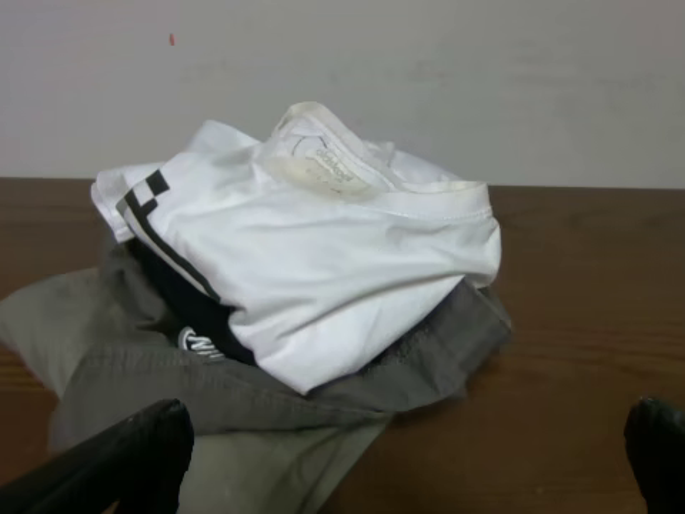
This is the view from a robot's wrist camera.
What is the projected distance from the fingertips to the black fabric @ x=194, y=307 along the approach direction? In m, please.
~0.144 metres
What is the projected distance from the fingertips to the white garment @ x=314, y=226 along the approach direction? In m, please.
~0.174 metres
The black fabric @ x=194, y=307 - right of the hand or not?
no
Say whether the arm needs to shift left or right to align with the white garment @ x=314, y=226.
left
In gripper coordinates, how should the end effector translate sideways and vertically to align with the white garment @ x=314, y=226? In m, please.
left by 0.055 metres / down by 0.028 metres
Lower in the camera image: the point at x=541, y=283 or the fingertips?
the fingertips
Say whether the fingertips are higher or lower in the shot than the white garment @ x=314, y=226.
lower
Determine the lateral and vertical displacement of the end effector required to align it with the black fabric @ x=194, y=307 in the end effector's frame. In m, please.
left by 0.119 metres / down by 0.064 metres
